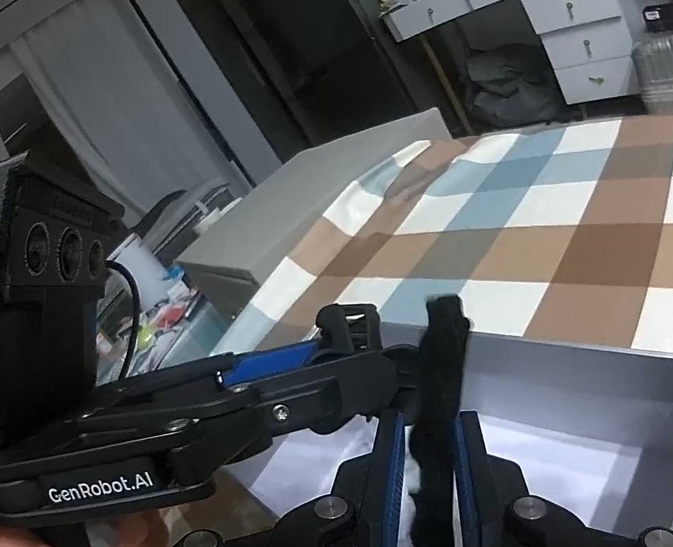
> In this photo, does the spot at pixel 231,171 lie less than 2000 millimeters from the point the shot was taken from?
No.
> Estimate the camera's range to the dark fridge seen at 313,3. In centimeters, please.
176.4 centimeters.
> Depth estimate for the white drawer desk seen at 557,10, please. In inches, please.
45.5 inches.
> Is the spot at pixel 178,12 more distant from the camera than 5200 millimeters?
No.
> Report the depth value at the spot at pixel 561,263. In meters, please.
0.246 meters.
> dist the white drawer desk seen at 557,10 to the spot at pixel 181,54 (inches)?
100.3 inches.
